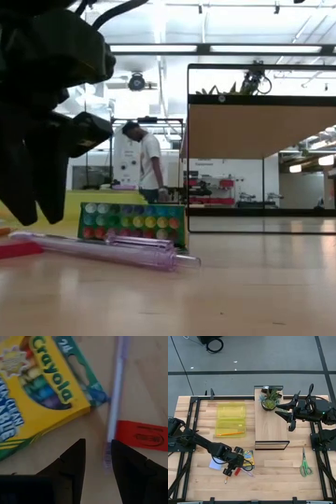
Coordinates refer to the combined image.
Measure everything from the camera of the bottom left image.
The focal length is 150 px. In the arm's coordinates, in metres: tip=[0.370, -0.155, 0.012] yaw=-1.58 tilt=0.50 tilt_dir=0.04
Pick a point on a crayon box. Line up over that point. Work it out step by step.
Crayon box: pixel (6, 401)
Spot straight below the gripper: (100, 447)
Gap right in the image ≈ -0.064 m
Gap up in the image ≈ 0.031 m
Image right, in the arm's axes = (cos(yaw), sin(yaw)) = (cos(-1.58), sin(-1.58)) = (-0.009, -1.000)
Image up, in the arm's axes = (-sin(yaw), cos(yaw)) = (1.000, -0.009)
Move = gap right * image right + gap up * image up = -0.064 * (-0.009, -1.000) + 0.031 * (1.000, -0.009) = (0.032, 0.064) m
Goal = tip + move = (0.370, -0.155) + (0.032, 0.064) = (0.402, -0.091) m
Distance to move = sqrt(0.032^2 + 0.064^2) = 0.072 m
Lined up before moving (within 0.02 m)? 0.072 >= 0.02, so no
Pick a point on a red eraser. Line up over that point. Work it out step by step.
Red eraser: pixel (147, 435)
Spot straight below the gripper: (100, 447)
Gap right in the image ≈ 0.038 m
Gap up in the image ≈ 0.009 m
Image right, in the arm's axes = (cos(yaw), sin(yaw)) = (cos(-1.58), sin(-1.58)) = (-0.009, -1.000)
Image up, in the arm's axes = (-sin(yaw), cos(yaw)) = (1.000, -0.009)
Move = gap right * image right + gap up * image up = 0.038 * (-0.009, -1.000) + 0.009 * (1.000, -0.009) = (0.009, -0.038) m
Goal = tip + move = (0.370, -0.155) + (0.009, -0.038) = (0.379, -0.193) m
Distance to move = sqrt(0.009^2 + (-0.038)^2) = 0.039 m
Lined up before moving (within 0.02 m)? 0.039 >= 0.02, so no
